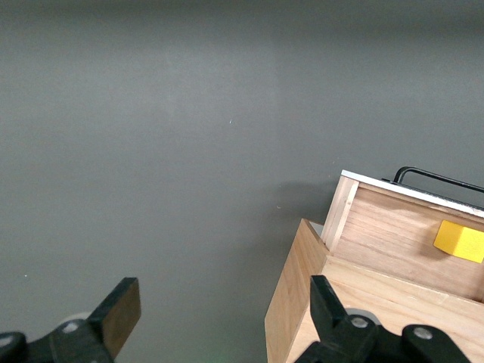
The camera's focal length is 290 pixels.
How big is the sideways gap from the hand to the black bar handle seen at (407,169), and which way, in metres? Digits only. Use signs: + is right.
0.266
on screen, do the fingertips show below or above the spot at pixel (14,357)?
above
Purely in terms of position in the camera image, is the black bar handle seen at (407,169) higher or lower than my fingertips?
higher
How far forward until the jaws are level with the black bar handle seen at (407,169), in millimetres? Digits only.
300
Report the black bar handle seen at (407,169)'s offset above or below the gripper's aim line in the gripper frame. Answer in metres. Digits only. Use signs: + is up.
0.060
